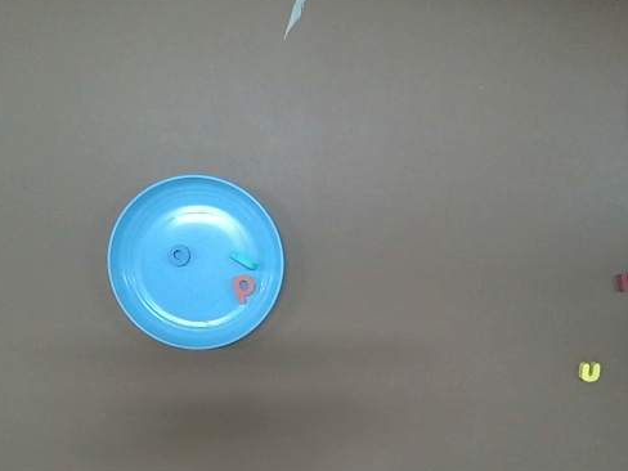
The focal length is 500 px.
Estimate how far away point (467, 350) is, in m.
0.625
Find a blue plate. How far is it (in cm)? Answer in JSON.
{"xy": [196, 251], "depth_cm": 58.2}
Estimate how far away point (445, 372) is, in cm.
62.8
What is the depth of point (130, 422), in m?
0.616
